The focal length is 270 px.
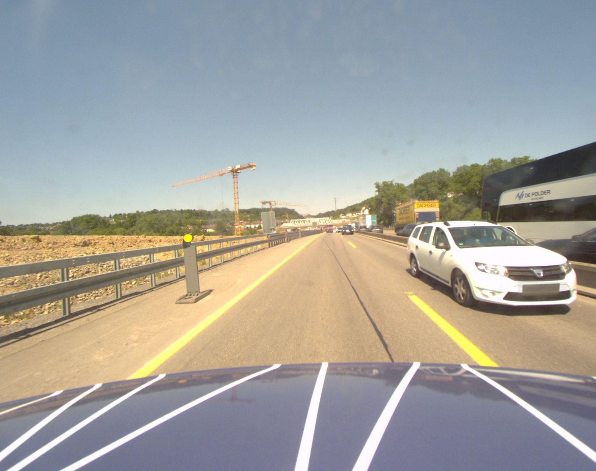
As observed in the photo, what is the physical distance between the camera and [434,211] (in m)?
25.8

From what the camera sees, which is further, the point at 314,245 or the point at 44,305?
the point at 314,245

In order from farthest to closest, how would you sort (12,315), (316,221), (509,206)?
(316,221) → (509,206) → (12,315)

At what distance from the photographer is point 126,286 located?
695cm

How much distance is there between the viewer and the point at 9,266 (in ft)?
36.2

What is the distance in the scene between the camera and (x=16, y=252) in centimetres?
1235

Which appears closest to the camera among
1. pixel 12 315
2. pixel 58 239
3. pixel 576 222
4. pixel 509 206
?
pixel 12 315

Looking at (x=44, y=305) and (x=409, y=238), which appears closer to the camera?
(x=44, y=305)

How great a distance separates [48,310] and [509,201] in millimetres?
15860

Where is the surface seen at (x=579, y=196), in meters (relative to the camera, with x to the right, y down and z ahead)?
(9.56, -1.31, 8.19)

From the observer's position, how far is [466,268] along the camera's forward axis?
17.5 ft

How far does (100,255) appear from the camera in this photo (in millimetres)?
15248

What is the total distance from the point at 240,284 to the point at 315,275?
236 cm

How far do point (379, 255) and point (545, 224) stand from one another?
6.93m

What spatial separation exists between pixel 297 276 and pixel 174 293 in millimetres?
3555

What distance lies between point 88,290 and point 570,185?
46.8 feet

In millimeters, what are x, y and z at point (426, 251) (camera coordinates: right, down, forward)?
(3150, 383, 6281)

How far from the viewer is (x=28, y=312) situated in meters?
4.89

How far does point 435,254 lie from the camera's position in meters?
5.87

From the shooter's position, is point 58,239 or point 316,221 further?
point 316,221

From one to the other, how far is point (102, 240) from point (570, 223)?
22663mm

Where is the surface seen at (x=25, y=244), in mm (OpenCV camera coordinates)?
(-12205, 384, 13723)

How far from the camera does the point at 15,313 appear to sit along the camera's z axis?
15.6 ft
